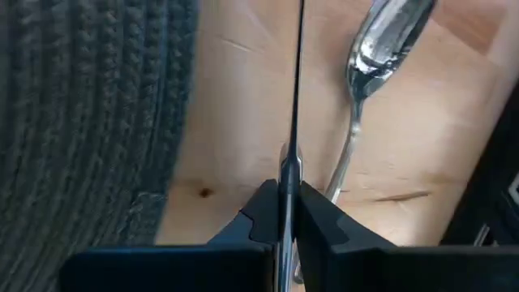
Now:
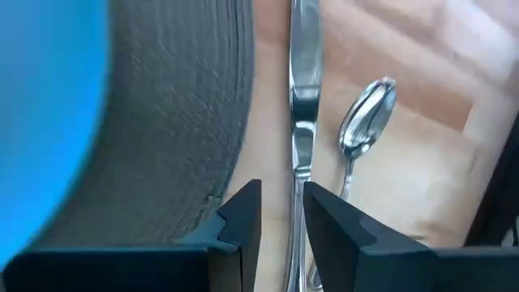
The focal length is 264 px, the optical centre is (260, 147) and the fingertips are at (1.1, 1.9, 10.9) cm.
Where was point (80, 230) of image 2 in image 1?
out of view
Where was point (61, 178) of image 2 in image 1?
out of view
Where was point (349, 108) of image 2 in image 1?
[365, 15]
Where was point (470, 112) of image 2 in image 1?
[501, 24]
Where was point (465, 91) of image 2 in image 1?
out of view
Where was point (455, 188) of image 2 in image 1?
[466, 130]
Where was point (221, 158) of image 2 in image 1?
[151, 122]
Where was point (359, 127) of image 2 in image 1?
[381, 41]
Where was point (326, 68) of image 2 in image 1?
out of view
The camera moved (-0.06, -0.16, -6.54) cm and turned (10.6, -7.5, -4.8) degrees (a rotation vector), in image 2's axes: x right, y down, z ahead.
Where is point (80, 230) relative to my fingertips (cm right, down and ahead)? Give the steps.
Match in image 1: out of view, so can't triangulate
Depth by eye ≈ 12.0 cm
Right of the camera = (x − centre x) × depth ÷ focal length = (80 − 260) × 12.0 ÷ 264 = -8.2 cm
Down from the camera = (y − centre y) × depth ÷ focal length = (230 − 147) × 12.0 ÷ 264 = 3.8 cm
From the fingertips = (right, down, depth) − fingertips = (-8.2, 3.8, 12.0) − (1.1, 1.9, 10.9) = (-9.3, 1.9, 1.1) cm
Between the fingers? no
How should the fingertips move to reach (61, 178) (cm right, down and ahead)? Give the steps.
Match in image 1: out of view, so can't triangulate
Depth by eye ≈ 11.1 cm
Right of the camera = (x − centre x) × depth ÷ focal length = (61 − 260) × 11.1 ÷ 264 = -8.4 cm
Down from the camera = (y − centre y) × depth ÷ focal length = (178 − 147) × 11.1 ÷ 264 = 1.3 cm
From the fingertips = (right, down, depth) − fingertips = (-8.4, 1.3, 11.1) − (1.1, 1.9, 10.9) = (-9.5, -0.6, 0.2) cm
Between the fingers? no
